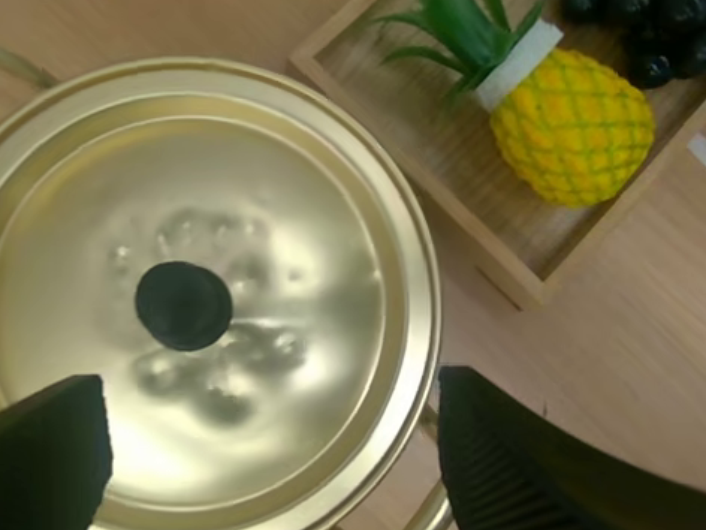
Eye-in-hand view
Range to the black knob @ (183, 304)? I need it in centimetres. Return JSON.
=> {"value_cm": 16.4}
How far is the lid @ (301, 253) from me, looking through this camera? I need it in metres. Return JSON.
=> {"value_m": 0.199}
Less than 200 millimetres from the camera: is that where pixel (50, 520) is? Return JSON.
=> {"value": true}
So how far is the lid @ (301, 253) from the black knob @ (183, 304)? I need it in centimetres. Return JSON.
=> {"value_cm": 4.9}
